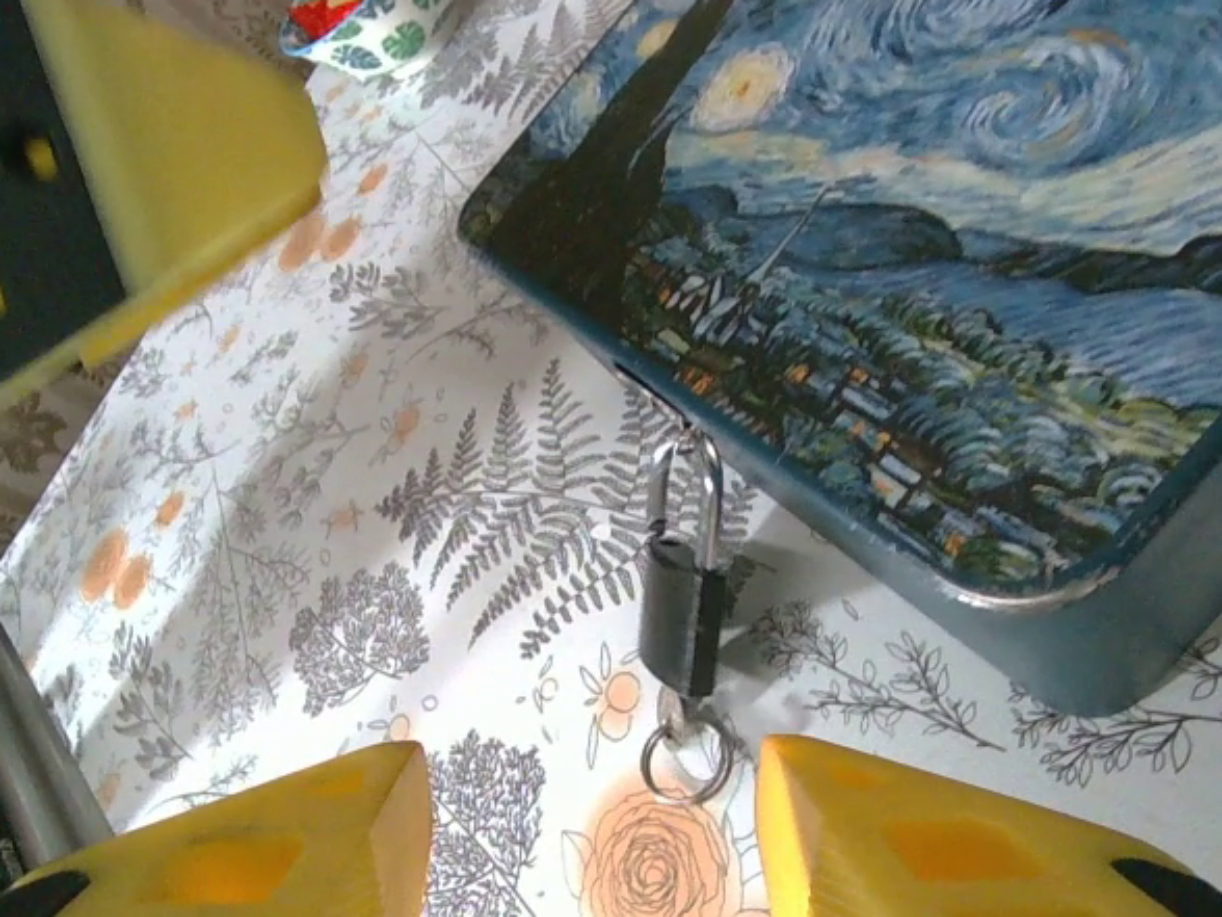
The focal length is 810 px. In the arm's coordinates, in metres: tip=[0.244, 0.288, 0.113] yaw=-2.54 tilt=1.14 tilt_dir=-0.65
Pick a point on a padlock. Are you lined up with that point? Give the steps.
Padlock: pixel (686, 581)
Going straight down, the gripper lands at: (873, 875)
Error right in the image ≈ -0.016 m
Error up in the image ≈ 0.056 m
Image right, in the arm's axes = (cos(yaw), sin(yaw)) = (cos(-2.54), sin(-2.54)) = (-0.824, -0.566)
Image up, in the arm's axes = (-sin(yaw), cos(yaw)) = (0.566, -0.824)
Move = error right × image right + error up × image up = -0.016 × (-0.824, -0.566) + 0.056 × (0.566, -0.824) = (0.045, -0.037) m
New position = tip + move = (0.244, 0.288) + (0.045, -0.037) = (0.289, 0.251) m
Length of the move = √(0.045² + (-0.037)²) = 0.058 m
Lined up (within 0.02 m)? 0.058 ≥ 0.02, so no
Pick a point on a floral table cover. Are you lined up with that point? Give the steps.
Floral table cover: pixel (339, 525)
Going straight down, the gripper lands at: (873, 875)
Error right in the image ≈ -0.177 m
Error up in the image ≈ 0.140 m
Image right, in the arm's axes = (cos(yaw), sin(yaw)) = (cos(-2.54), sin(-2.54)) = (-0.824, -0.566)
Image up, in the arm's axes = (-sin(yaw), cos(yaw)) = (0.566, -0.824)
Move = error right × image right + error up × image up = -0.177 × (-0.824, -0.566) + 0.140 × (0.566, -0.824) = (0.225, -0.015) m
New position = tip + move = (0.244, 0.288) + (0.225, -0.015) = (0.469, 0.273) m
Length of the move = √(0.225² + (-0.015)²) = 0.225 m
Lined up (within 0.02 m)? 0.225 ≥ 0.02, so no
